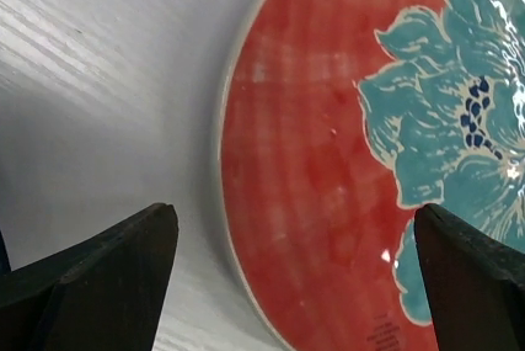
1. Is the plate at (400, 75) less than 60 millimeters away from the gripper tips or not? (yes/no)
no
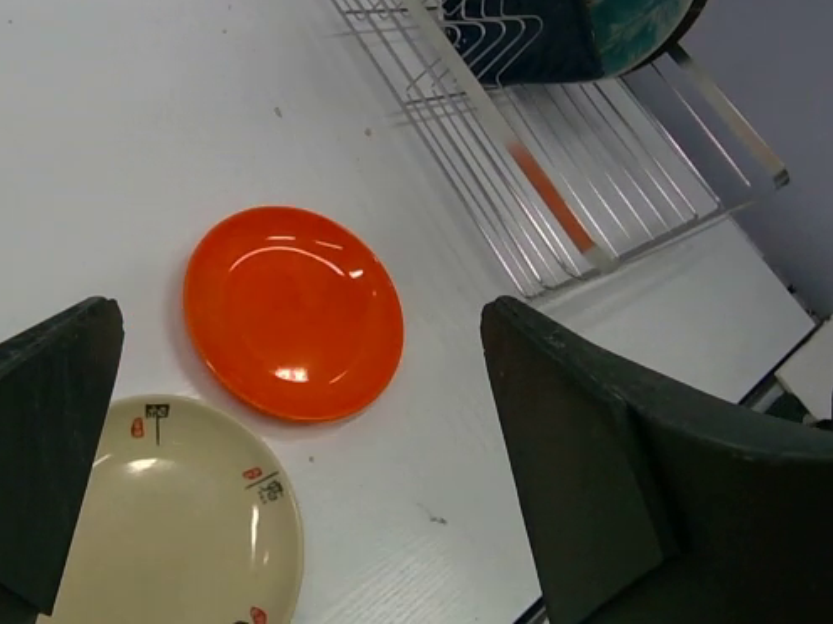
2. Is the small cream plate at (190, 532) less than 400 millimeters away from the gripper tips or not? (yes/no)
yes
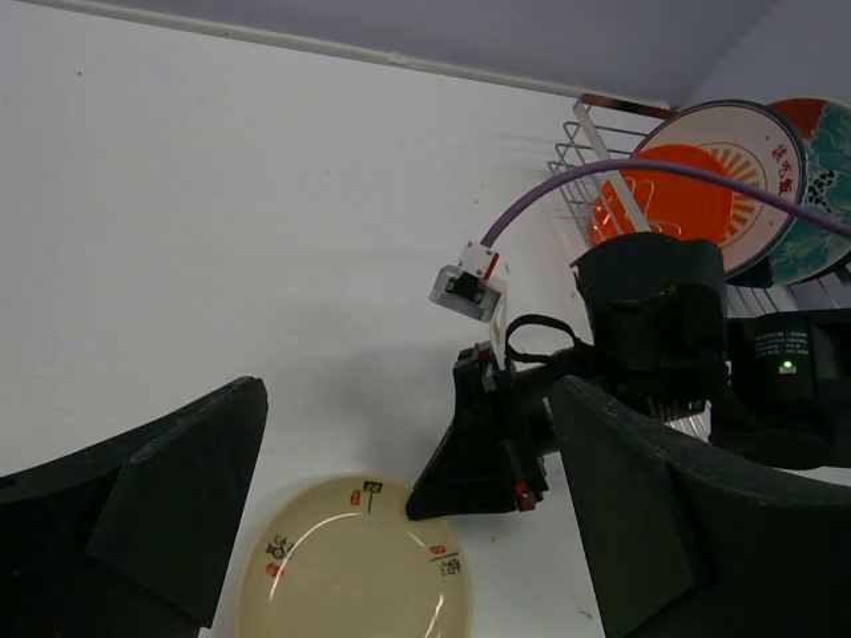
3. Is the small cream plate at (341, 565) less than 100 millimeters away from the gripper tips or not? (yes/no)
no
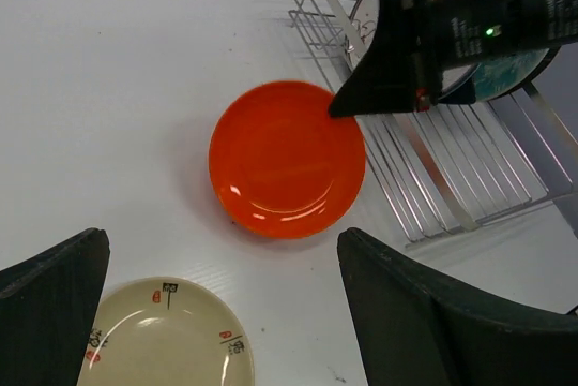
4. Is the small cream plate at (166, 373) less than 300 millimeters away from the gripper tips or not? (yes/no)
yes
